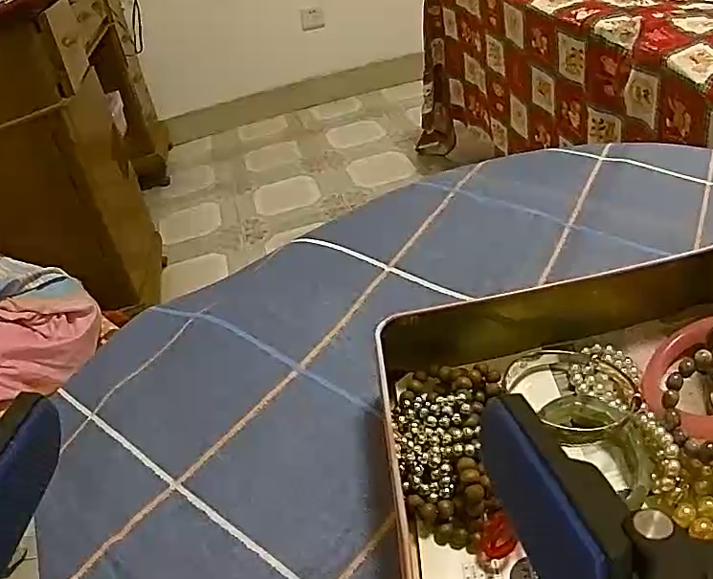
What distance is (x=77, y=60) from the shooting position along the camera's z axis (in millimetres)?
1049

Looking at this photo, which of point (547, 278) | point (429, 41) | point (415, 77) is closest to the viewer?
point (547, 278)

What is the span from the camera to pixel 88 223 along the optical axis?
108.5 centimetres

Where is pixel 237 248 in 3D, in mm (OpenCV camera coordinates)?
(-318, -109, 1559)

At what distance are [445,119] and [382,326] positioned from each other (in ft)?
4.805

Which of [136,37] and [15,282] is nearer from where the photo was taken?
[15,282]

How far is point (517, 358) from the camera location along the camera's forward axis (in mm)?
301

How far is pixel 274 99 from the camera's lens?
2.236 m

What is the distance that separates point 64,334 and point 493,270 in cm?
89.9

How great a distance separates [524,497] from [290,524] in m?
0.170

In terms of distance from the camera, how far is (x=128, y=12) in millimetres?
1851

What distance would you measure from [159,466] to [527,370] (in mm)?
190

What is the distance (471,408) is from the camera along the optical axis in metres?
0.257

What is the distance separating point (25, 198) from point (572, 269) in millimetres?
1036

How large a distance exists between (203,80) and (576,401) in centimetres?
217.5

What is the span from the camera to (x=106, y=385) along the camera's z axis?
0.341 m

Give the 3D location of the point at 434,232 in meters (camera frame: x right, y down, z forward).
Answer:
(0.053, -0.038, 0.395)

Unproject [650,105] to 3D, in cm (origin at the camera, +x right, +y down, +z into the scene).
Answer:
(41.7, -24.1, 71.9)

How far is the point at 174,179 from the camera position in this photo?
197.5 centimetres

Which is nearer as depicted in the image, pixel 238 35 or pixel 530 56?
pixel 530 56

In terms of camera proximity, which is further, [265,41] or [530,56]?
[265,41]

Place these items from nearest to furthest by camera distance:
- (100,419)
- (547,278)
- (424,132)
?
(100,419) < (547,278) < (424,132)

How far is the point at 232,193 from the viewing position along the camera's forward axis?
5.966 feet
